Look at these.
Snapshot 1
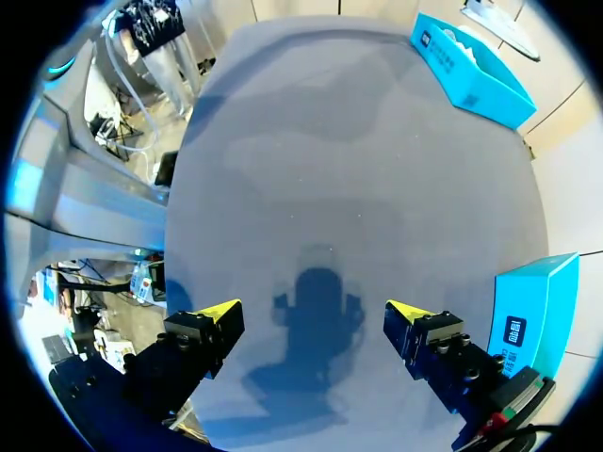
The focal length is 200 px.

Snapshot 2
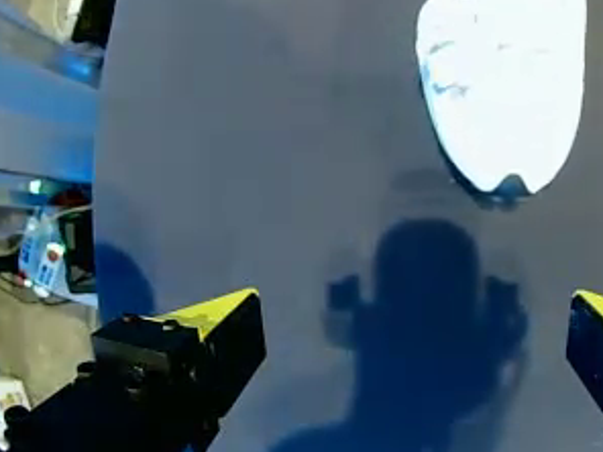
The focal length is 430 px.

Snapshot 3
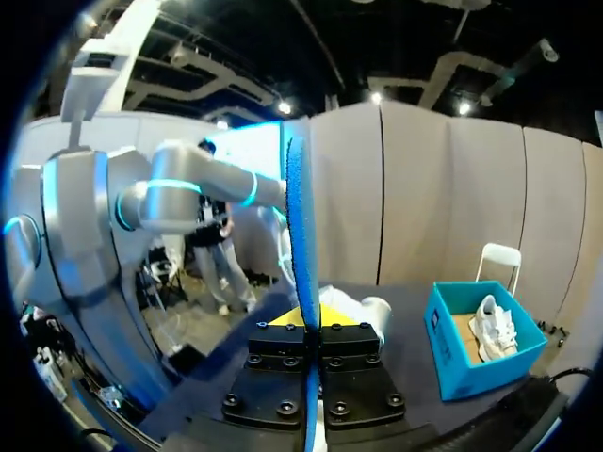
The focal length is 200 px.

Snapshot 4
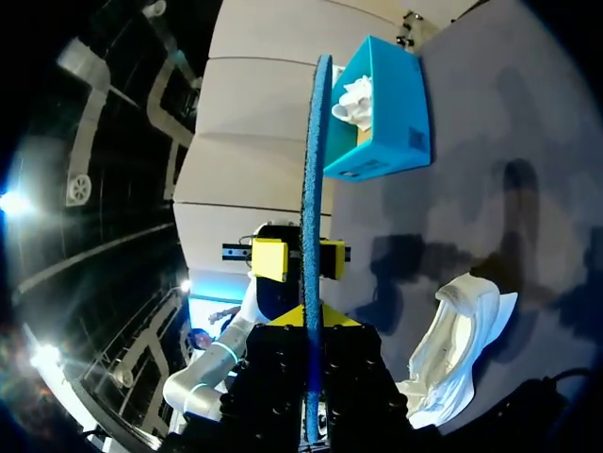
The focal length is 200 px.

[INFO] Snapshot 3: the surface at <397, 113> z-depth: 1.277 m
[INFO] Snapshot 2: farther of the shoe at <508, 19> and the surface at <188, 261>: the surface at <188, 261>
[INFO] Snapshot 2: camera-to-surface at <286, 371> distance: 0.315 m
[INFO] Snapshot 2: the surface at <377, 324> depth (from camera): 0.292 m
